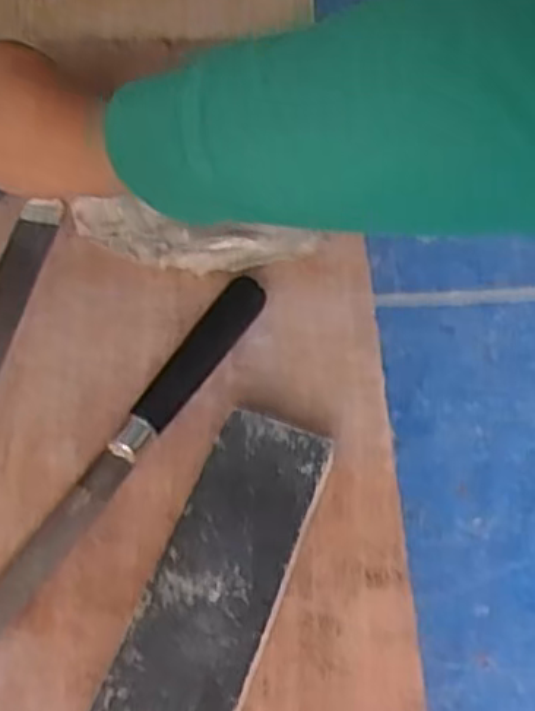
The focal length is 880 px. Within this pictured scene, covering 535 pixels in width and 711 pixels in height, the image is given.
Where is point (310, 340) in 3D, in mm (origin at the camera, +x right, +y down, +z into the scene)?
(24, -8, 507)

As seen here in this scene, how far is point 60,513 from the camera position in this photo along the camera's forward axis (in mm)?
426

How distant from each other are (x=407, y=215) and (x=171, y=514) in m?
0.191

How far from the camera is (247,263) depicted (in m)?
0.537

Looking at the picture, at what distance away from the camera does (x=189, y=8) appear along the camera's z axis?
29.10 inches

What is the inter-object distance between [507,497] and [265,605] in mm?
824

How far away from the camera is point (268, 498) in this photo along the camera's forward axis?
1.397ft

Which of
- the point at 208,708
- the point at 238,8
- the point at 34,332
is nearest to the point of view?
the point at 208,708

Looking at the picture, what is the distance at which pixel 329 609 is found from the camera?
416 mm

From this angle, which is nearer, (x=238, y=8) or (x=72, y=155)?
(x=72, y=155)

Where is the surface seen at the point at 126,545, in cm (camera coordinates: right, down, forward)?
(-6.9, 9.3, 43.2)

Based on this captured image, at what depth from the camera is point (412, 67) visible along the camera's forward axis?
1.044 ft

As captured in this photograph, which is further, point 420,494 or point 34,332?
point 420,494

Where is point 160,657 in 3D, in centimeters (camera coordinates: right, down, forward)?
(-4.6, 13.0, 37.9)

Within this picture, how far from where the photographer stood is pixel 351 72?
1.120 feet

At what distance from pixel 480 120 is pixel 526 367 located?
1017mm

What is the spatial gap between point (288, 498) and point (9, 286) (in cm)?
23.0

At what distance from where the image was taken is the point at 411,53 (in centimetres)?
31.7

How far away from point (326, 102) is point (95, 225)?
242 millimetres

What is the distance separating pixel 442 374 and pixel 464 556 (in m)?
0.287

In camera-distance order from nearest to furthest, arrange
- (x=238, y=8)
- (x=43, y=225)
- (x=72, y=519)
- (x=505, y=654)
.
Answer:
(x=72, y=519) → (x=43, y=225) → (x=238, y=8) → (x=505, y=654)

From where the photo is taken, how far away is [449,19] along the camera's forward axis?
0.994 ft

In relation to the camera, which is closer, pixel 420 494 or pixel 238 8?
pixel 238 8
